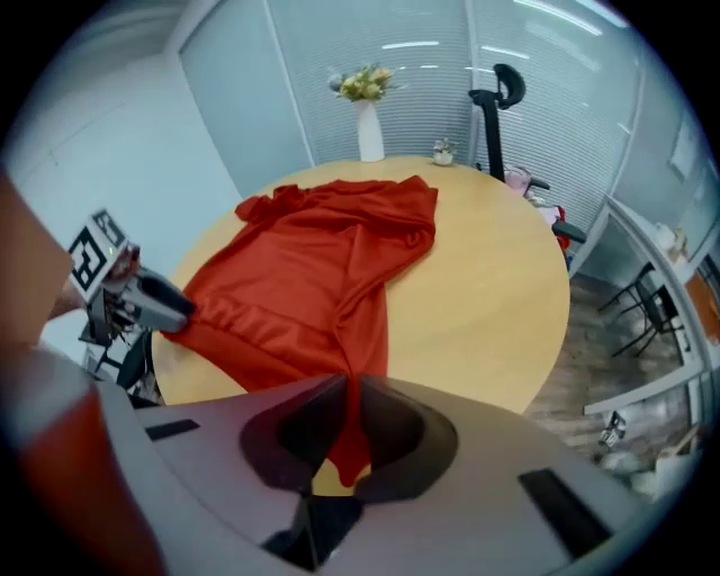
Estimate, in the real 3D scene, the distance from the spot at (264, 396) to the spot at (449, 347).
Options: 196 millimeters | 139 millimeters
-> 139 millimeters
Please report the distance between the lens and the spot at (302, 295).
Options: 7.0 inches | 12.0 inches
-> 7.0 inches
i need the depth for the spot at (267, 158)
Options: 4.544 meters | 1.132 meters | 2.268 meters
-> 1.132 meters
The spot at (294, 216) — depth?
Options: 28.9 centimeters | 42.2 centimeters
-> 28.9 centimeters
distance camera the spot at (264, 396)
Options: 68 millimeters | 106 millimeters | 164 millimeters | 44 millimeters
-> 68 millimeters
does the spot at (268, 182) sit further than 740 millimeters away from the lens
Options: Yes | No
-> Yes
